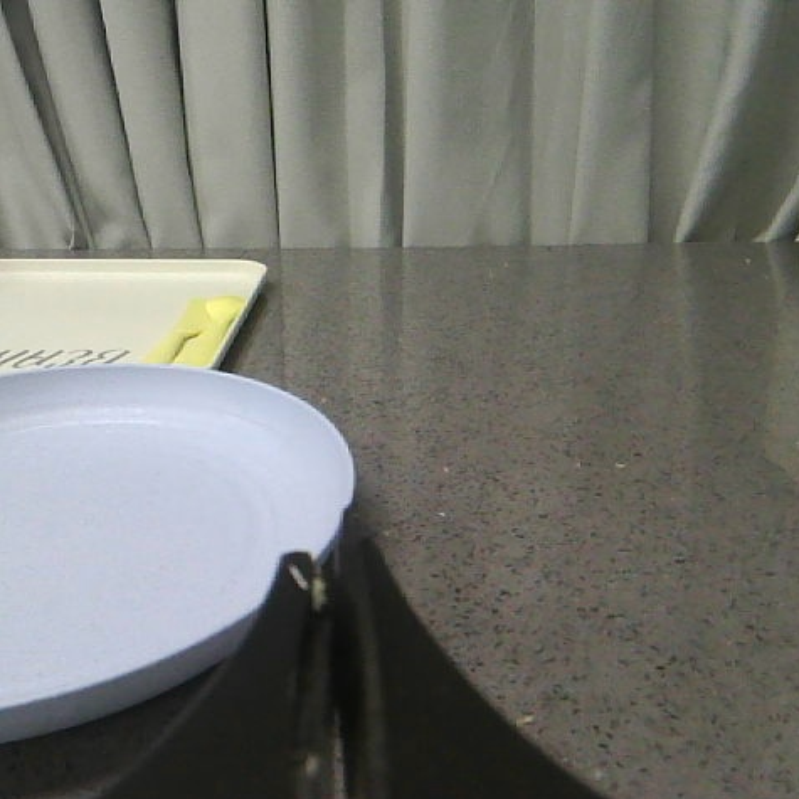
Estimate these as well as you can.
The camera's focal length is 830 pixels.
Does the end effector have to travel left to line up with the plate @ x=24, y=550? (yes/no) Yes.
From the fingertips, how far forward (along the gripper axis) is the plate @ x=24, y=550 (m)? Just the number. 0.161
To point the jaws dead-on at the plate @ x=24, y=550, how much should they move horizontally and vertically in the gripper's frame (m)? 0.109 to the left, 0.090 down
